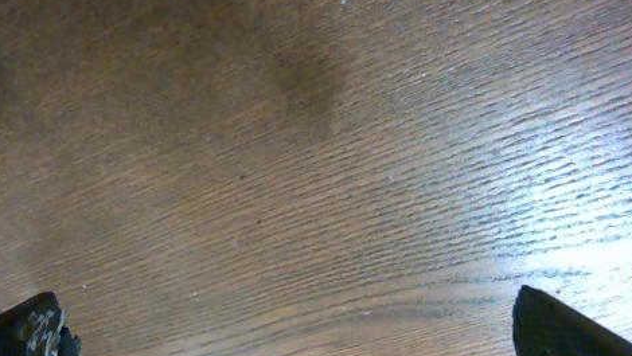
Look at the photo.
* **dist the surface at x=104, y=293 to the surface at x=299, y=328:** 82 millimeters
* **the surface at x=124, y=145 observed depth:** 147 millimeters
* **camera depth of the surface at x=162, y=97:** 140 millimeters
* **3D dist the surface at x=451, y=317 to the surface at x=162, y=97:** 137 millimeters
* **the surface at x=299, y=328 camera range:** 182 millimeters
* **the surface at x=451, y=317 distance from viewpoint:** 178 millimeters
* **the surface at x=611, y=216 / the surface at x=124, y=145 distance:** 170 millimeters
